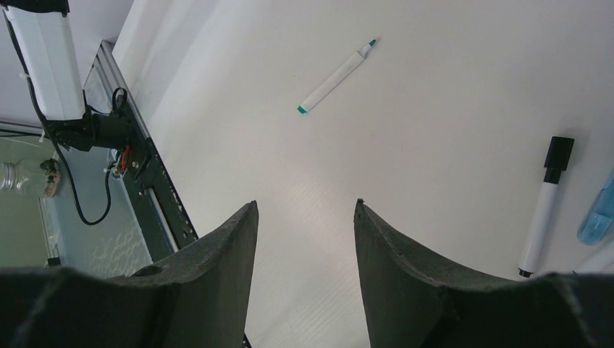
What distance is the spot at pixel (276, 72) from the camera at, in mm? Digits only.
401
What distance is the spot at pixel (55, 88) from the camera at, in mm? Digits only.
440
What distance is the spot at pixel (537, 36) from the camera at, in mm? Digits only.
239
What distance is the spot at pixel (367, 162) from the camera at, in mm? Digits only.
317
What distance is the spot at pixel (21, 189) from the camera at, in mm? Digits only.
809
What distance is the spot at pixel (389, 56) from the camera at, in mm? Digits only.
310
